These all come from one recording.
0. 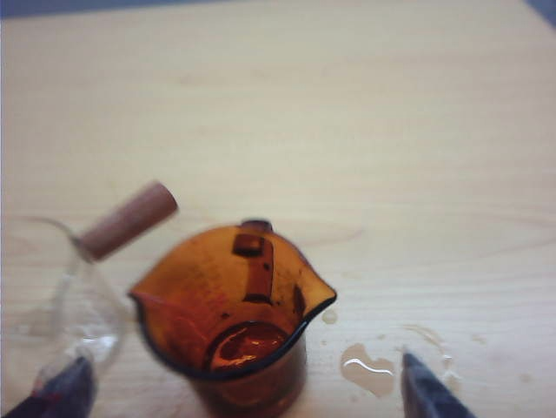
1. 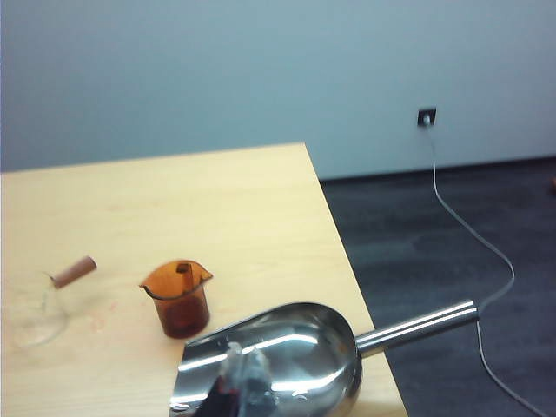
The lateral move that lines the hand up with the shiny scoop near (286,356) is 0.9 centimetres to the right.
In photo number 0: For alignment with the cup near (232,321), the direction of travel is left.
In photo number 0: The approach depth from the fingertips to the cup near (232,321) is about 6.5 centimetres.
